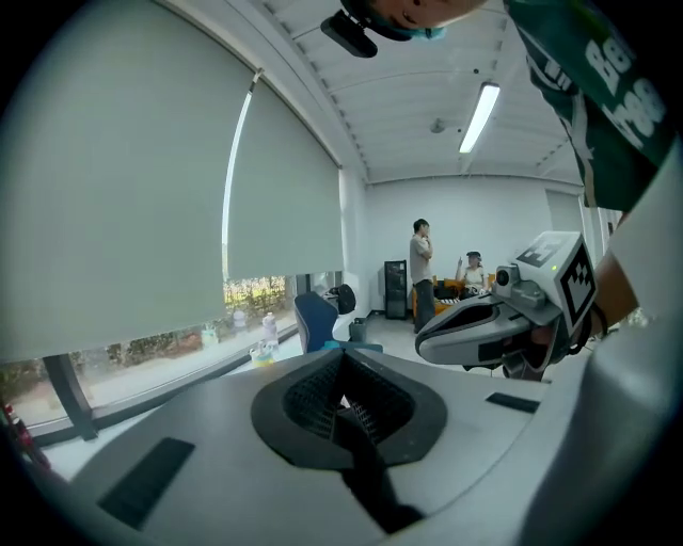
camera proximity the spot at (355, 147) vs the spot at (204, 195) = spot at (204, 195)
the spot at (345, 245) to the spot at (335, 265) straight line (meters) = 0.44
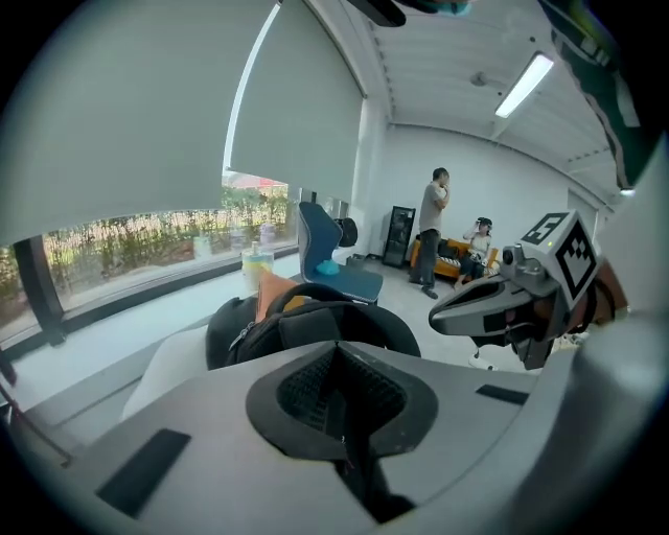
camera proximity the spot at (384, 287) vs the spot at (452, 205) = spot at (384, 287)
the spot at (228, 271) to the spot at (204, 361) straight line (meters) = 0.61
